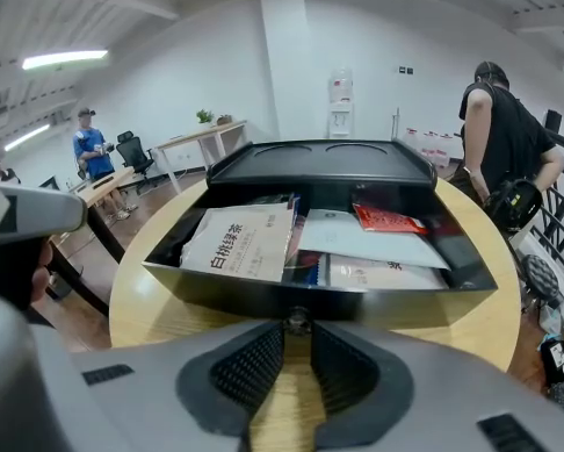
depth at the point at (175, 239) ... 6 in
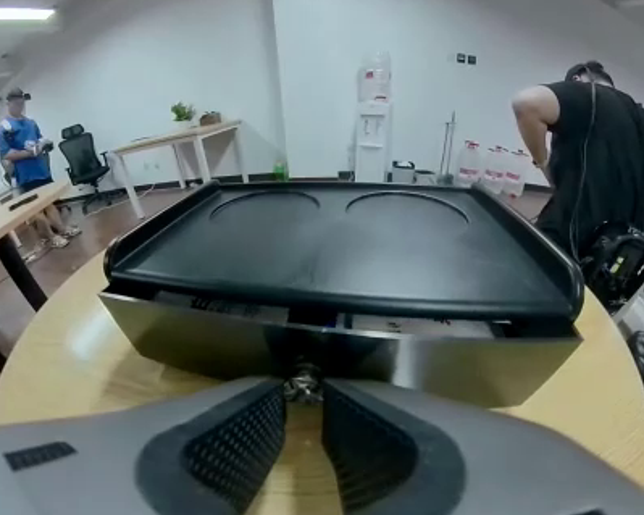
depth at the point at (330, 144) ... 91 in
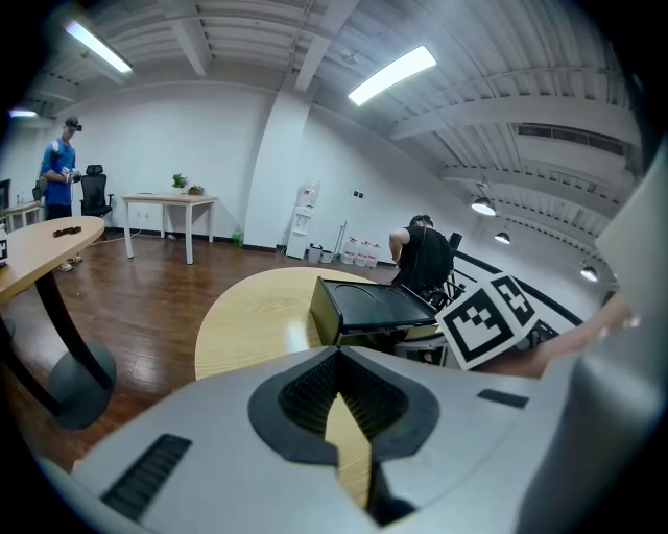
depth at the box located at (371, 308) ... 11 in
